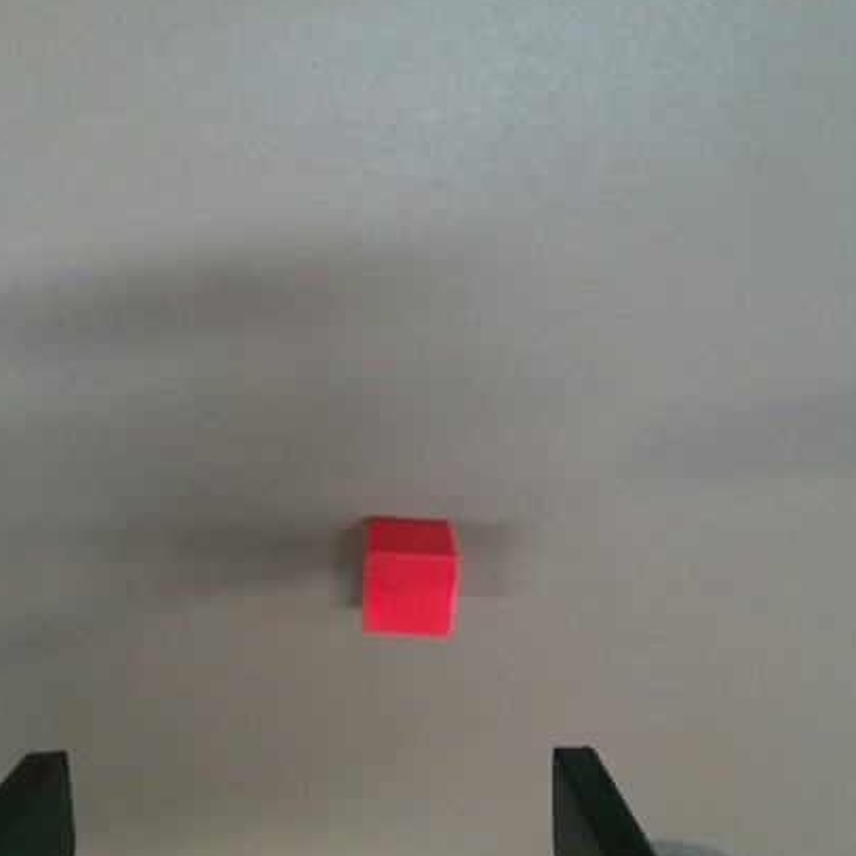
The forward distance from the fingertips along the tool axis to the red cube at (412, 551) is 153 mm.
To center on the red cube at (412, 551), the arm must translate right.
